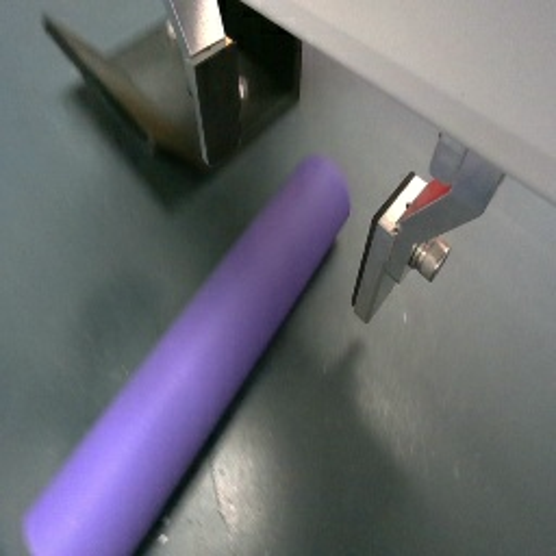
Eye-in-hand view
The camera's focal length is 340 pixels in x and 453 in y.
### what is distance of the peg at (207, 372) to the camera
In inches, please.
It's 4.8 in away.

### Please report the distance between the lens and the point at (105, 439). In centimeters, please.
That's 11.0 cm.

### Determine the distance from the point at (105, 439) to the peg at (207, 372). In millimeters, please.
36 mm

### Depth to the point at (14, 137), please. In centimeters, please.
The camera is 21.6 cm from the point at (14, 137).

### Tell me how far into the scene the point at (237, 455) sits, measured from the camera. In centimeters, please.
About 13.6 cm.

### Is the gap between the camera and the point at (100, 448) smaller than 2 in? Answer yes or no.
No

